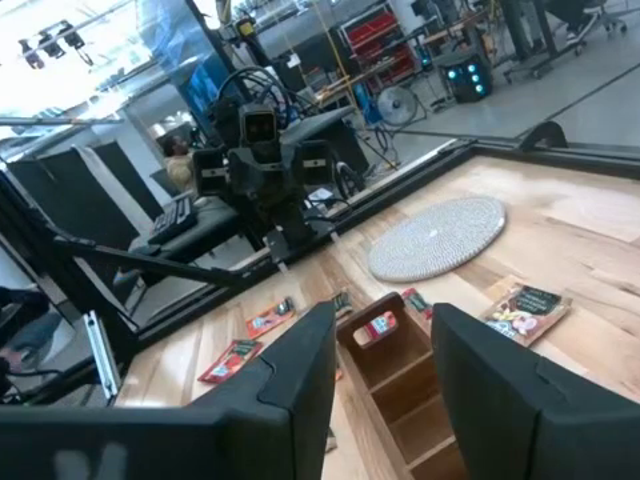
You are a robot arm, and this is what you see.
Question: Would the spot at (40, 100) be more than 20 feet from the camera in this shot? Return a boolean.
Answer: false

Question: please estimate depth for the spot at (195, 30)
Report lengths in feet. Use a full sentence.
Answer: In camera coordinates, the spot at (195, 30) has a depth of 4.0 feet.

Question: Straight-line distance, the spot at (539, 22) to the spot at (216, 166)? Report lengths in feet. Use a full sentence.
Answer: The spot at (539, 22) and the spot at (216, 166) sit about 15.6 feet from each other.

Question: Figure out whether the spot at (439, 274) or the spot at (539, 22) is nearer the camera. Use a full sentence.
Answer: Depth-wise, of the spot at (539, 22) and the spot at (439, 274), the nearer is the spot at (439, 274).

Question: Find the distance between the spot at (598, 67) and the camera. Report lengths in feet. Use a full sentence.
Answer: Relative to the camera, the spot at (598, 67) sits at a depth of 11.6 feet.

Question: Is the spot at (418, 247) less than 3.2 feet from the camera? Return a boolean.
Answer: true

